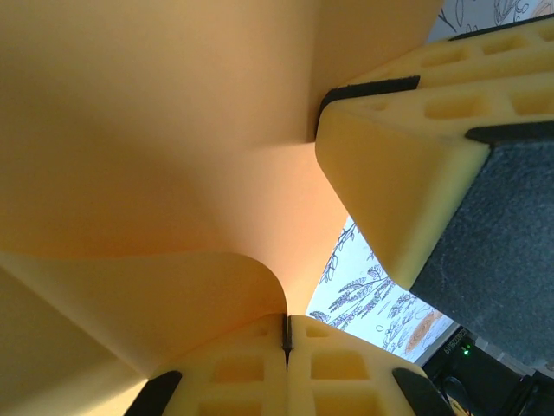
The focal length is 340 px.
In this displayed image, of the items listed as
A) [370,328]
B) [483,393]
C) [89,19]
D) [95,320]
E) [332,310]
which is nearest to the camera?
[89,19]

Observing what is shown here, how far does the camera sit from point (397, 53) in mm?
94

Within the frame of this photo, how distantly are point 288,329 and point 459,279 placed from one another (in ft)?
0.13

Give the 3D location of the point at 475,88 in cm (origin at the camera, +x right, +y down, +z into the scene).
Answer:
(3.5, -2.2, 6.1)

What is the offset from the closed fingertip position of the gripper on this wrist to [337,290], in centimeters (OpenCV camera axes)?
(2.1, -0.2, 4.1)

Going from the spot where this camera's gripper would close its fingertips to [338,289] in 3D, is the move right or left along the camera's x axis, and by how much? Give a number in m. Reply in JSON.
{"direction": "right", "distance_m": 0.022}

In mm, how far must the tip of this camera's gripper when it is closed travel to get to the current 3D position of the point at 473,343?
365

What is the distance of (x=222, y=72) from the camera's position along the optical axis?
6.3 cm

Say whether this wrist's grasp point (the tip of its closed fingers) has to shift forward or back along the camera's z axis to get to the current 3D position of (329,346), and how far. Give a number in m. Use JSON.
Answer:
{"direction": "back", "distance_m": 0.023}

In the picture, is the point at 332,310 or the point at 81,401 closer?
the point at 81,401

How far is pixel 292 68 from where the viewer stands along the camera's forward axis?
74 mm

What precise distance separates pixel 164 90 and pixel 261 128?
0.02 m

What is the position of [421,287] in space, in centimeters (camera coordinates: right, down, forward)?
(2.8, 1.6, 6.7)

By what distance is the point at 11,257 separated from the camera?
54 millimetres

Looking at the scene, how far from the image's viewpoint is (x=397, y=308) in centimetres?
19.7

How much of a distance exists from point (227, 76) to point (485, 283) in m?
0.06

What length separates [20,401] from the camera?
0.213ft

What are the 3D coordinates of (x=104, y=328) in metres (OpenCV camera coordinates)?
(-0.037, 0.025, 0.070)

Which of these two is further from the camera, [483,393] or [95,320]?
[483,393]

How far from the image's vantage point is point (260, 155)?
79 millimetres

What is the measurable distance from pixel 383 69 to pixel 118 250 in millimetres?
76

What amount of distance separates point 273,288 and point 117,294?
44 mm

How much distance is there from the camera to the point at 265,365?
0.213ft

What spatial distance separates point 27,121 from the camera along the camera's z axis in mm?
48

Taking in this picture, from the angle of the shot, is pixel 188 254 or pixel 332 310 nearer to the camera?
pixel 188 254

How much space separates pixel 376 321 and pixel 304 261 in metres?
0.10

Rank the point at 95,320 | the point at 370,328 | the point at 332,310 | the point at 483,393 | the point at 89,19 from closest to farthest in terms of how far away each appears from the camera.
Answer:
the point at 89,19 → the point at 95,320 → the point at 332,310 → the point at 370,328 → the point at 483,393
